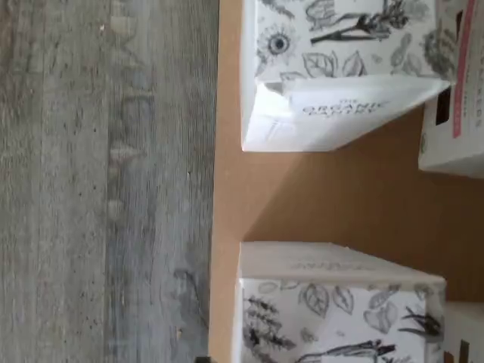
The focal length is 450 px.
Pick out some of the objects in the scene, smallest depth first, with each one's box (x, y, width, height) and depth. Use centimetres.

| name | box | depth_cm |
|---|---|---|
| white floral box | [232, 242, 213, 121] | 13.6 |
| white floral box | [240, 0, 217, 151] | 14.0 |
| white floral box | [444, 302, 40, 61] | 26.7 |
| white floral box | [419, 0, 65, 178] | 27.3 |
| brown cardboard sheet | [209, 0, 275, 363] | 32.5 |

